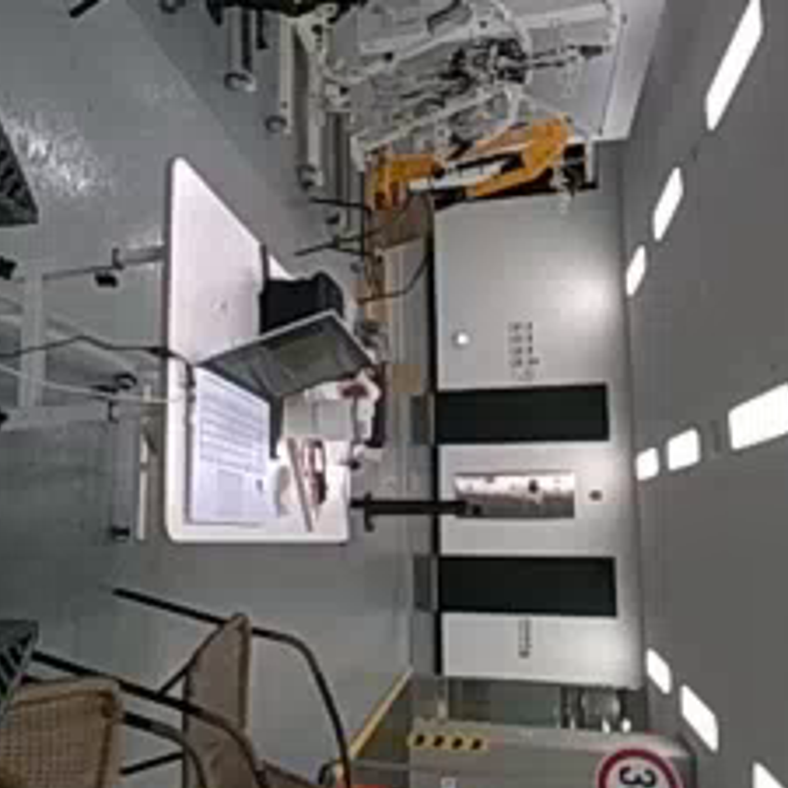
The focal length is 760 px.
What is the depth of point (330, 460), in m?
1.975
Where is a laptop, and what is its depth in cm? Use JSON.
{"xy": [306, 355], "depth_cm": 129.0}
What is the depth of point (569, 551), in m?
9.191
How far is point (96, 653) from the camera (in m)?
2.195
